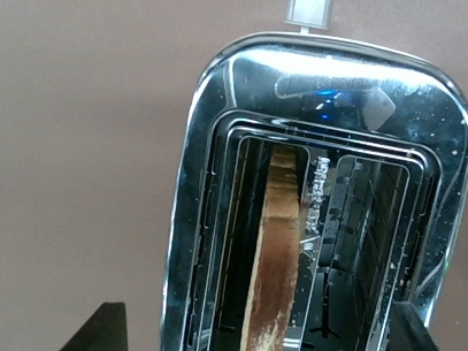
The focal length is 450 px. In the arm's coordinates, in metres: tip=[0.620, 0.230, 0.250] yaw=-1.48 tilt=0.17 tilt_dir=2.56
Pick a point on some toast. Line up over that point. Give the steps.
Toast: at (271, 276)
Where the gripper would land: (273, 265)
Error right in the image ≈ 0.000 m
Error up in the image ≈ -0.004 m
Image right, in the arm's axes = (cos(yaw), sin(yaw)) = (cos(-1.48), sin(-1.48)) = (0.091, -0.996)
Image up, in the arm's axes = (-sin(yaw), cos(yaw)) = (0.996, 0.091)
Move = error right × image right + error up × image up = 0.000 × (0.091, -0.996) + (-0.004) × (0.996, 0.091) = (-0.004, 0.000) m
Target = tip + move = (0.620, 0.230) + (-0.004, 0.000) = (0.616, 0.230) m
Distance to move = √((-0.004)² + 0.000²) = 0.004 m
Lined up before moving (within 0.02 m)? 0.004 < 0.02, so yes
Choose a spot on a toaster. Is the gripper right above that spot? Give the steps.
Toaster: at (313, 229)
Where the gripper would land: (273, 265)
Error right in the image ≈ 0.016 m
Error up in the image ≈ 0.001 m
Image right, in the arm's axes = (cos(yaw), sin(yaw)) = (cos(-1.48), sin(-1.48)) = (0.091, -0.996)
Image up, in the arm's axes = (-sin(yaw), cos(yaw)) = (0.996, 0.091)
Move = error right × image right + error up × image up = 0.016 × (0.091, -0.996) + 0.001 × (0.996, 0.091) = (0.002, -0.016) m
Target = tip + move = (0.620, 0.230) + (0.002, -0.016) = (0.622, 0.214) m
Distance to move = √(0.002² + (-0.016)²) = 0.016 m
Lined up (within 0.02 m)? 0.016 < 0.02, so yes
